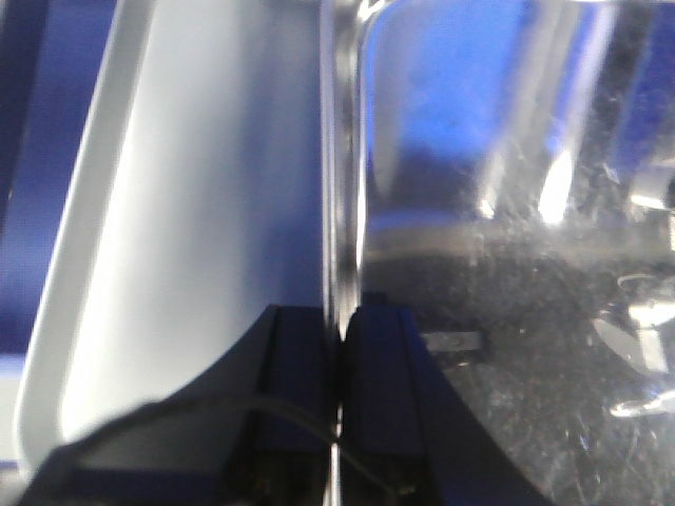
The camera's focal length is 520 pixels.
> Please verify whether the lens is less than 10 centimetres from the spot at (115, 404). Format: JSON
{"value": false}
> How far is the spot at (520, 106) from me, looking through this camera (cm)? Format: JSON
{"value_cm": 17.4}
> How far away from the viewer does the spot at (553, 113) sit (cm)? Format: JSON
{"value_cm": 17.4}
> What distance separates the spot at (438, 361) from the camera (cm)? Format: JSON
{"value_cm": 15.4}
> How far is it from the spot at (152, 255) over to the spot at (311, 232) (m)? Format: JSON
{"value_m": 0.068}
